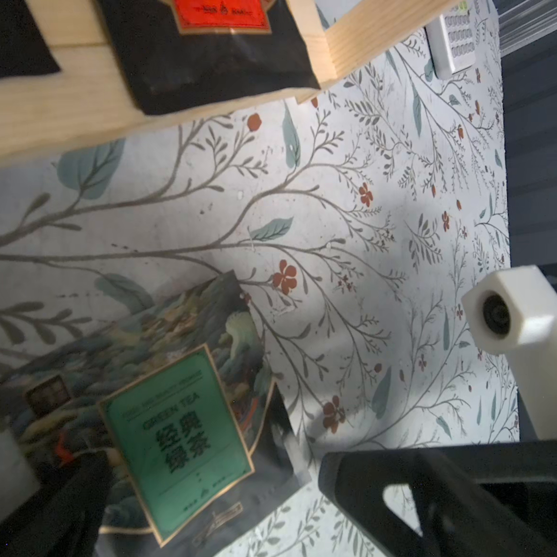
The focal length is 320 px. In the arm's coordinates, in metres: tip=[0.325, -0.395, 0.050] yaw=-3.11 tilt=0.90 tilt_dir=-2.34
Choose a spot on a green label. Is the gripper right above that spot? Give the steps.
Green label: pixel (172, 426)
Spot straight below the gripper: (205, 441)
Offset right in the picture ≈ -0.013 m
Offset up in the picture ≈ 0.007 m
Picture right, in the arm's axes = (cos(yaw), sin(yaw)) = (cos(-3.11), sin(-3.11)) = (-1.000, -0.032)
Picture up, in the arm's axes = (-sin(yaw), cos(yaw)) = (0.032, -1.000)
Move = offset right × picture right + offset up × picture up = -0.013 × (-1.000, -0.032) + 0.007 × (0.032, -1.000) = (0.013, -0.007) m
Target = tip + move = (0.325, -0.395) + (0.013, -0.007) = (0.338, -0.402) m
Distance to move = √(0.013² + (-0.007)²) = 0.015 m
Lined up (within 0.02 m)? 0.015 < 0.02, so yes
